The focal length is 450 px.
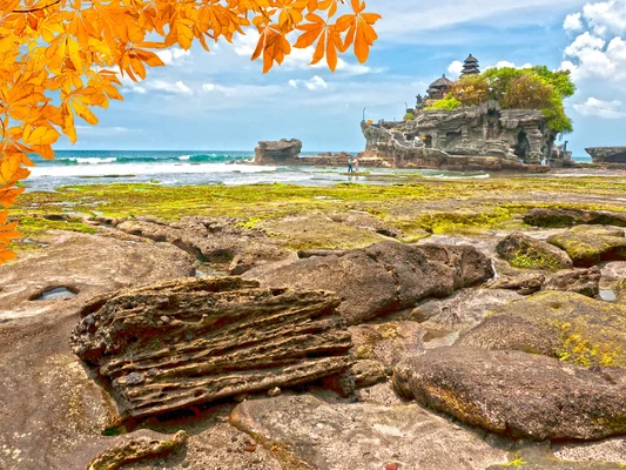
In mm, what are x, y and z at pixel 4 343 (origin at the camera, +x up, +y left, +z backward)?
(-1571, 4467, -6565)

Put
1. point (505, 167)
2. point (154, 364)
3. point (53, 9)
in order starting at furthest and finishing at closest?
point (505, 167) > point (154, 364) > point (53, 9)

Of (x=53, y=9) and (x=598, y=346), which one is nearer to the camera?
(x=53, y=9)

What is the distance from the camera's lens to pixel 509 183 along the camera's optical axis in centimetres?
3772

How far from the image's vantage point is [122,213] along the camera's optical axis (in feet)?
66.9

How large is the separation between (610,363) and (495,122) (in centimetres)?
7382

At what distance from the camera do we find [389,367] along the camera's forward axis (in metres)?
6.49

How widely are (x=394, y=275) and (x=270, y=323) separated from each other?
3.88m

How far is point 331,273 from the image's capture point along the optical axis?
28.8 feet

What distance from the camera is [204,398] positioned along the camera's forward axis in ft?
16.3

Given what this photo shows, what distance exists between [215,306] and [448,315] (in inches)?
195

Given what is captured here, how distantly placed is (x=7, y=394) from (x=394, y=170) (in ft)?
219

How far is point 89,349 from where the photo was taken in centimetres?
551

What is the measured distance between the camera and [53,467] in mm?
4087

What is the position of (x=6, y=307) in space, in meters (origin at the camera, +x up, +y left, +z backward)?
(-1.32, 5.61, -8.32)

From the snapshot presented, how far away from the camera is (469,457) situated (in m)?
4.19

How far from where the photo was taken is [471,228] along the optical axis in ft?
54.8

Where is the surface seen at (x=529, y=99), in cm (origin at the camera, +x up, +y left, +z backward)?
(2224, -3543, -7297)

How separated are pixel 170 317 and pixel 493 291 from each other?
6.90 m

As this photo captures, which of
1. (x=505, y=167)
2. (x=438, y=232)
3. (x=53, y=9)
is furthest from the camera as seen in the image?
(x=505, y=167)

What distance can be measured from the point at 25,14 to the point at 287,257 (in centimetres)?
1069

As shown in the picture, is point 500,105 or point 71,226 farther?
point 500,105
